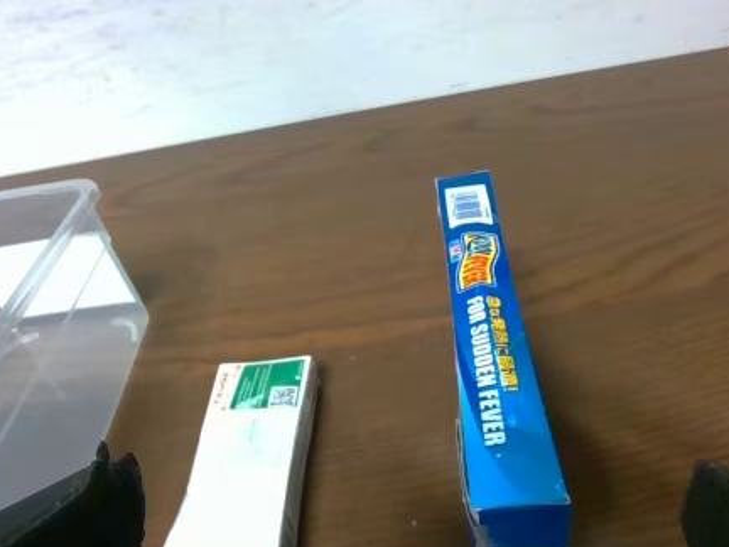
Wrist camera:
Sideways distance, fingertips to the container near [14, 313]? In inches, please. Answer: left: 7.0 in
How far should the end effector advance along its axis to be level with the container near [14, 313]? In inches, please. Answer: 5.7 in
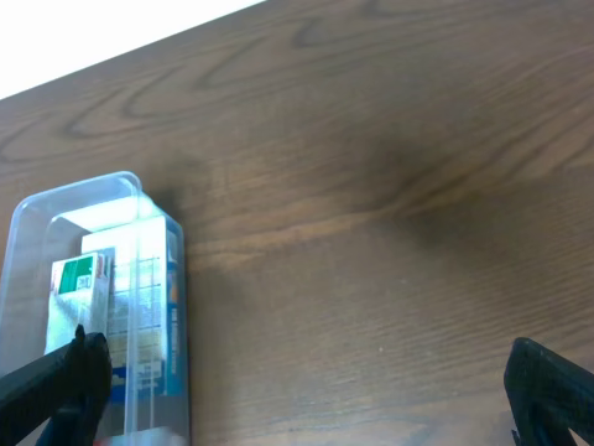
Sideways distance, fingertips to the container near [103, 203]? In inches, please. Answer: left: 8.2 in
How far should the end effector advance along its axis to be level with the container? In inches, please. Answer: 11.9 in
